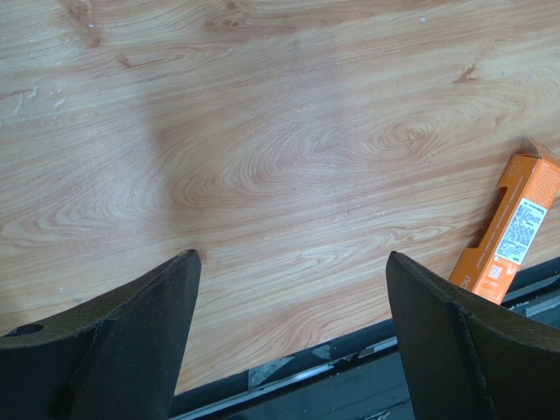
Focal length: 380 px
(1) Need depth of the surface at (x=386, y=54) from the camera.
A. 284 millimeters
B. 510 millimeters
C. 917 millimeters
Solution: A
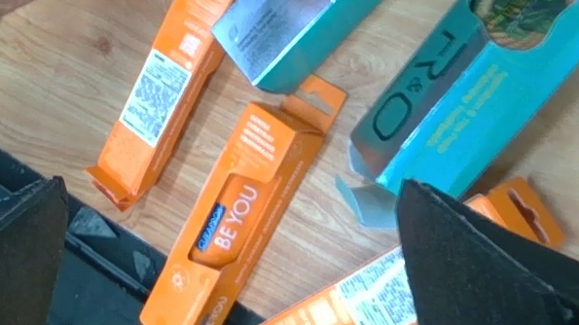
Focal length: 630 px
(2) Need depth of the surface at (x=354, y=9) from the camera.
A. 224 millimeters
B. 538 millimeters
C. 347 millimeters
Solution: C
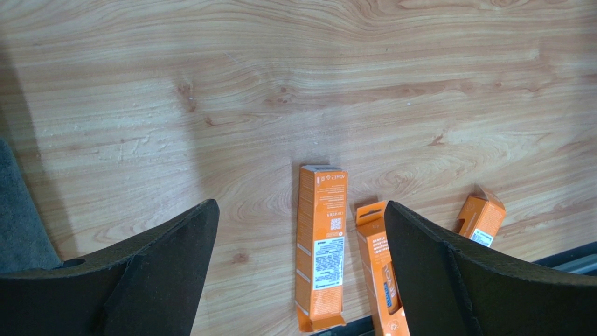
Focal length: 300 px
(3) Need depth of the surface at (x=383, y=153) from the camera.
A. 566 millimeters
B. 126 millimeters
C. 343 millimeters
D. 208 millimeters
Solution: C
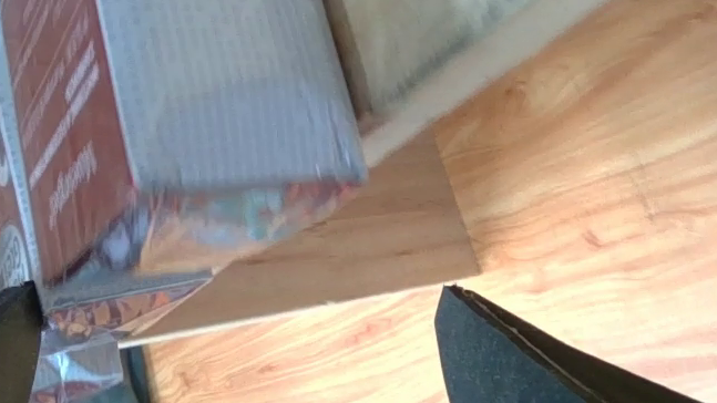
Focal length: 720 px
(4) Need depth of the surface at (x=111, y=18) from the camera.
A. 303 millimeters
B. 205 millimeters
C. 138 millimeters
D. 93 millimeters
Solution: D
